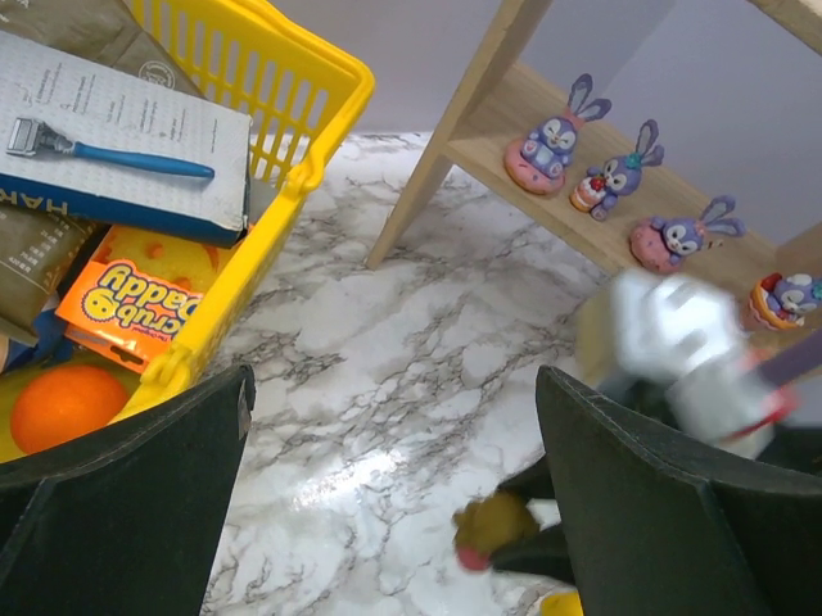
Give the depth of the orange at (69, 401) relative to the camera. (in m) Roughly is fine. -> 0.36
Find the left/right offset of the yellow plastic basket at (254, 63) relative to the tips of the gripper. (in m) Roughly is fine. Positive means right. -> -0.13
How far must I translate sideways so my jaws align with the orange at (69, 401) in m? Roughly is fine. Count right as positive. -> -0.25
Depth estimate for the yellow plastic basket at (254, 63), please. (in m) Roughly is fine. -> 0.43
